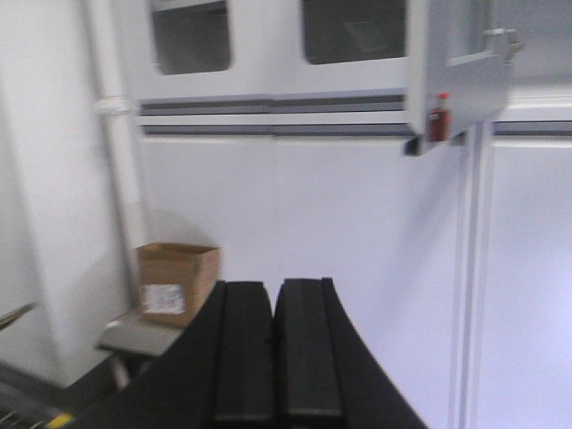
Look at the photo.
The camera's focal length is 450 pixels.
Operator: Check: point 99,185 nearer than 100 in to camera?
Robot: yes
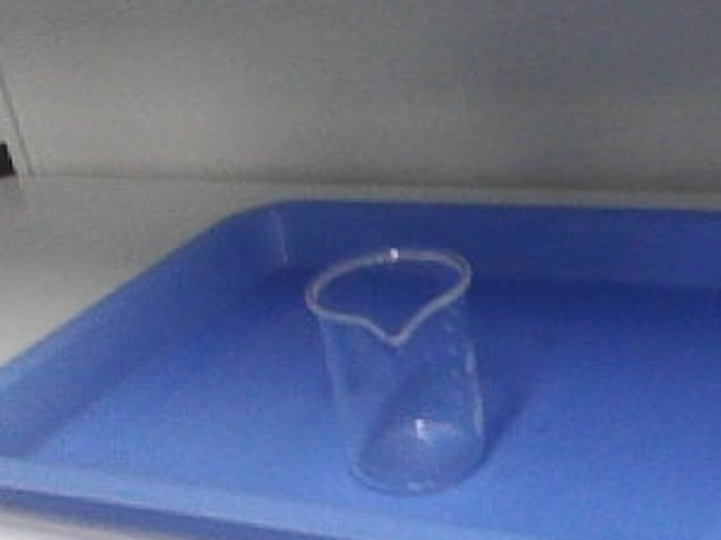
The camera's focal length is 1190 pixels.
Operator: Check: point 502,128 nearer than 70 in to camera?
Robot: yes
